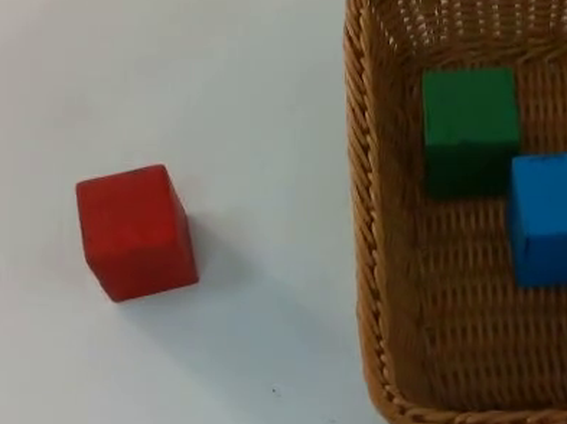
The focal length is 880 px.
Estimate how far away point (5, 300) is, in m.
0.49
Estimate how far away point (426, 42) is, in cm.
53.4
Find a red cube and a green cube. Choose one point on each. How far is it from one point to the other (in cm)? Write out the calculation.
Red cube: pixel (132, 217), depth ≈ 45.4 cm
Green cube: pixel (472, 133), depth ≈ 45.3 cm
Offset in the image plane ≈ 18.1 cm
Depth offset = 45.4 - 45.3 = 0.1 cm
Total distance = √(offset in the image plane² + depth offset²) = √(18.1² + 0.1²) = 18.1 cm
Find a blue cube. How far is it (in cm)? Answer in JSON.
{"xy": [564, 209], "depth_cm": 42.7}
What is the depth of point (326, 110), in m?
0.55
